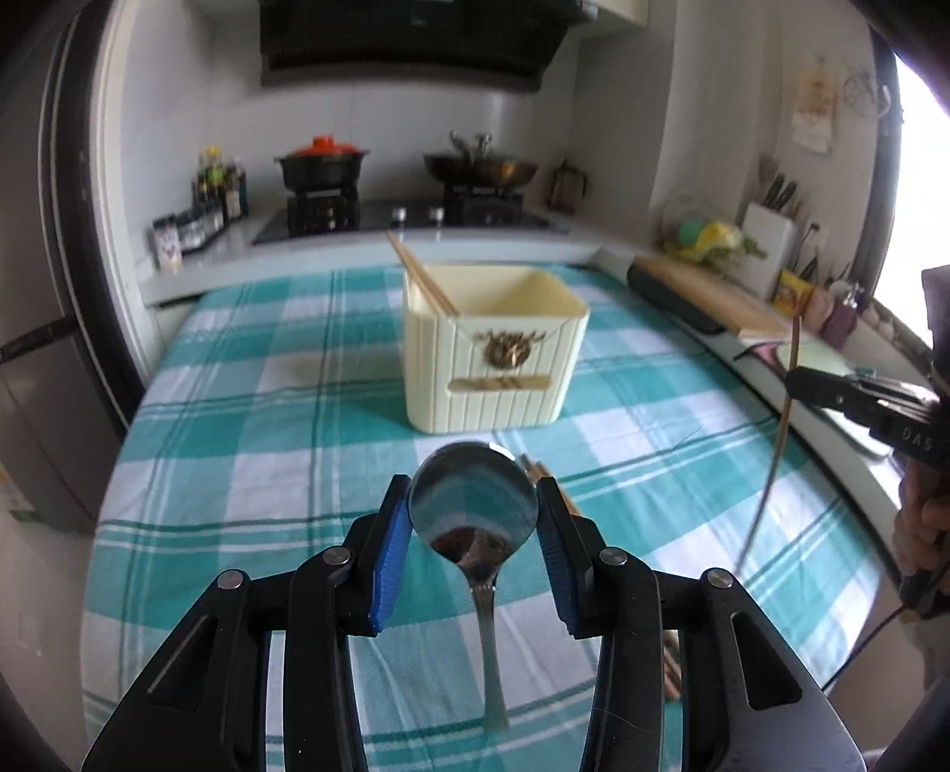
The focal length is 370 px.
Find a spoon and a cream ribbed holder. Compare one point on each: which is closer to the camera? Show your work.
Spoon: at (473, 505), depth ≈ 11.8 cm
Cream ribbed holder: at (496, 366), depth ≈ 30.8 cm
Depths: 11.8 < 30.8
Answer: spoon
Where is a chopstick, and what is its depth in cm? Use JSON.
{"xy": [417, 272], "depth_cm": 34.9}
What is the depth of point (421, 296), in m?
0.344
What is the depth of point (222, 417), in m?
0.330
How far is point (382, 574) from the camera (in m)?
0.072
